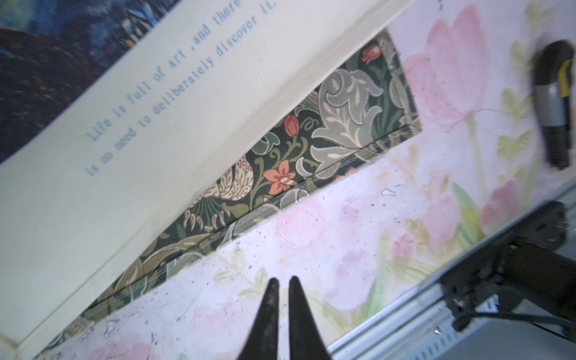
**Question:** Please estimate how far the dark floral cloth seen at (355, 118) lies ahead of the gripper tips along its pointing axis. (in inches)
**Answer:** 4.3 inches along the approach axis.

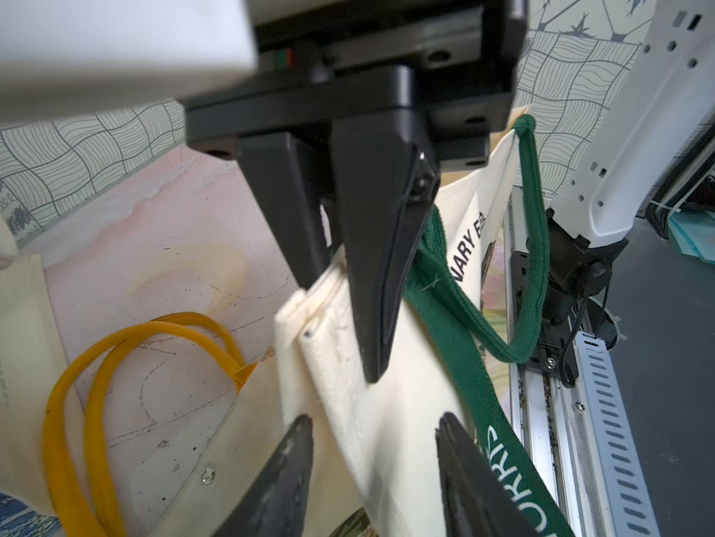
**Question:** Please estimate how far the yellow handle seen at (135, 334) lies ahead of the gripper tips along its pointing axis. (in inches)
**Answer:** 8.1 inches along the approach axis.

